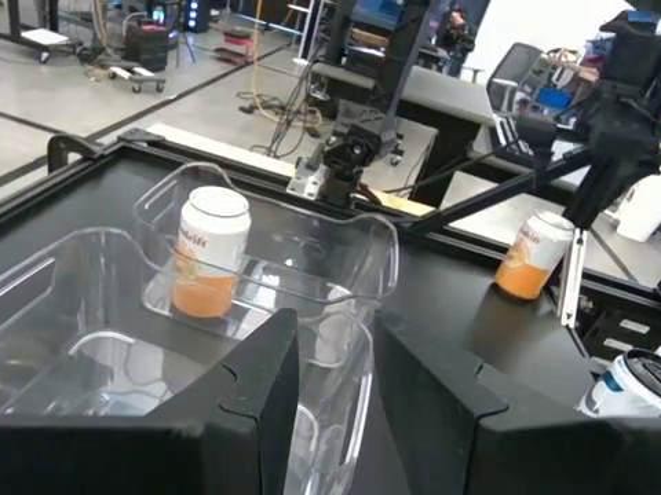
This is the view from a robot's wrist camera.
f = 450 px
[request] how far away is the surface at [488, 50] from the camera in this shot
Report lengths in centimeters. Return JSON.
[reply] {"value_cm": 418.0}
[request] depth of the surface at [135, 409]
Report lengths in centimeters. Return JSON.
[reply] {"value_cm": 34.9}
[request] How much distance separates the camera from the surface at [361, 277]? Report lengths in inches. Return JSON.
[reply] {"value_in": 24.2}
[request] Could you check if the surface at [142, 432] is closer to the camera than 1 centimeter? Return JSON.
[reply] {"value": false}
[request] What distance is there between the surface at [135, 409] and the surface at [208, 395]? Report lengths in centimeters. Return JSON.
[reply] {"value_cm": 33.7}
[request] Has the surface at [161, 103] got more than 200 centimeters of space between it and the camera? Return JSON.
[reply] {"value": true}
